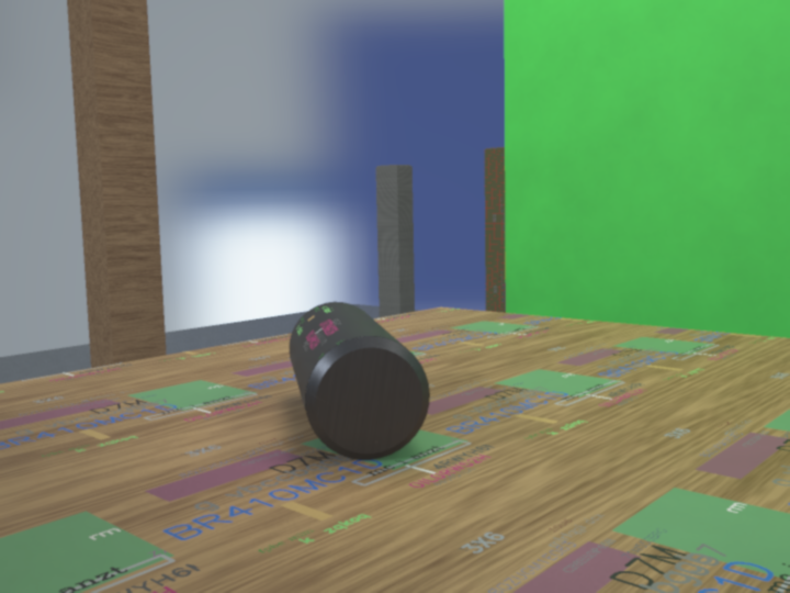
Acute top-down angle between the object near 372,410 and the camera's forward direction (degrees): 10°
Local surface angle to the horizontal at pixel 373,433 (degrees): 90°
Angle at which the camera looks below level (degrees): 7°
